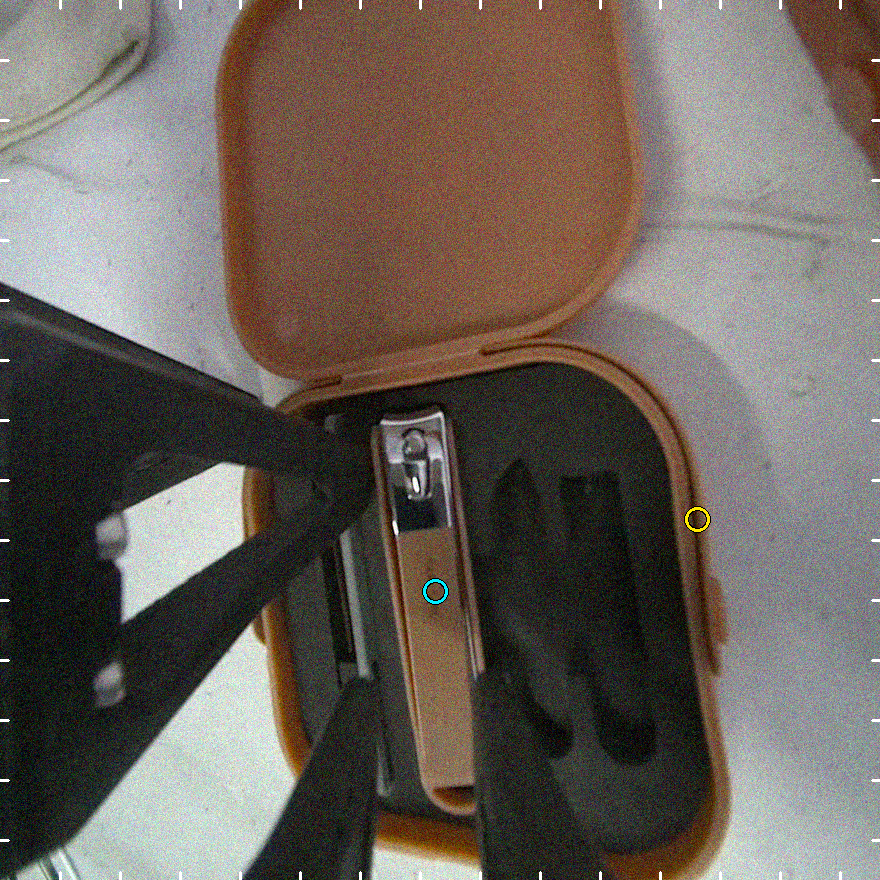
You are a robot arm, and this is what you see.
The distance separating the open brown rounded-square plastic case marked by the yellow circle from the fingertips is 63mm.
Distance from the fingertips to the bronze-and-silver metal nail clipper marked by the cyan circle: 25mm.
